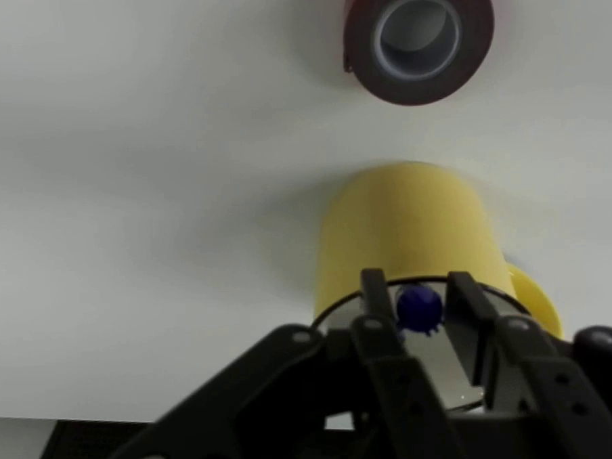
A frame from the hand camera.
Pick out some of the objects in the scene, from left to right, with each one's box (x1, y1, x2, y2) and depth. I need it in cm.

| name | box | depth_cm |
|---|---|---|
| yellow mug | [315, 162, 563, 338] | 20.3 |
| dark red tape roll | [343, 0, 494, 106] | 18.9 |

